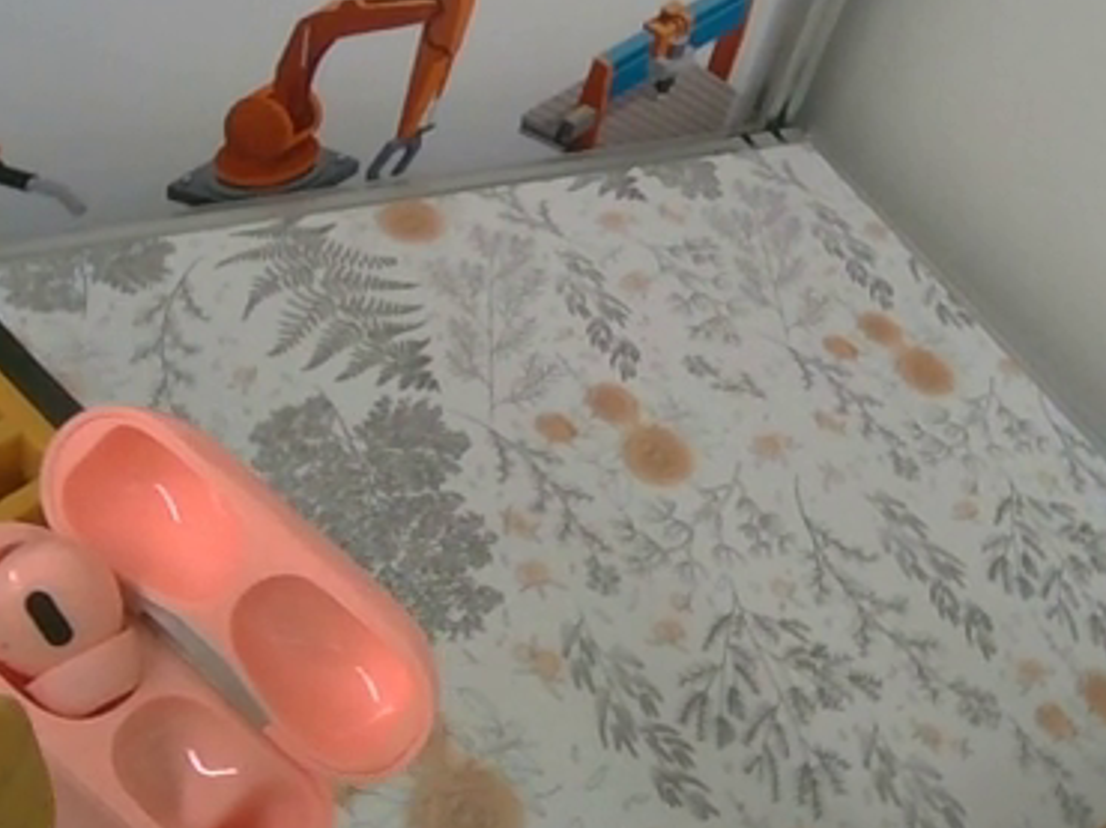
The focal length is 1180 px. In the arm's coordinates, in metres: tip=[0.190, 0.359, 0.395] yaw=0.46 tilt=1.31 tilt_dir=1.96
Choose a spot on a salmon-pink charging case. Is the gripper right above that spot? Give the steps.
Salmon-pink charging case: at (288, 680)
Going straight down, the gripper lands: below the image
Offset right in the image ≈ -0.033 m
Offset up in the image ≈ 0.033 m
Image right, in the arm's axes = (cos(yaw), sin(yaw)) = (cos(0.46), sin(0.46)) = (0.896, 0.444)
Image up, in the arm's axes = (-sin(yaw), cos(yaw)) = (-0.444, 0.896)
Move = offset right × image right + offset up × image up = -0.033 × (0.896, 0.444) + 0.033 × (-0.444, 0.896) = (-0.044, 0.015) m
Target = tip + move = (0.190, 0.359) + (-0.044, 0.015) = (0.146, 0.374) m
Distance to move = √((-0.044)² + 0.015²) = 0.046 m
Lined up (within 0.02 m)? 0.046 ≥ 0.02, so no
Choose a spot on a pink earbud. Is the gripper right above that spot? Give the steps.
Pink earbud: at (49, 605)
Going straight down, the gripper lands: below the image
Offset right in the image ≈ -0.061 m
Offset up in the image ≈ 0.036 m
Image right, in the arm's axes = (cos(yaw), sin(yaw)) = (cos(0.46), sin(0.46)) = (0.896, 0.444)
Image up, in the arm's axes = (-sin(yaw), cos(yaw)) = (-0.444, 0.896)
Move = offset right × image right + offset up × image up = -0.061 × (0.896, 0.444) + 0.036 × (-0.444, 0.896) = (-0.071, 0.005) m
Target = tip + move = (0.190, 0.359) + (-0.071, 0.005) = (0.119, 0.364) m
Distance to move = √((-0.071)² + 0.005²) = 0.071 m
Lined up (within 0.02 m)? 0.071 ≥ 0.02, so no
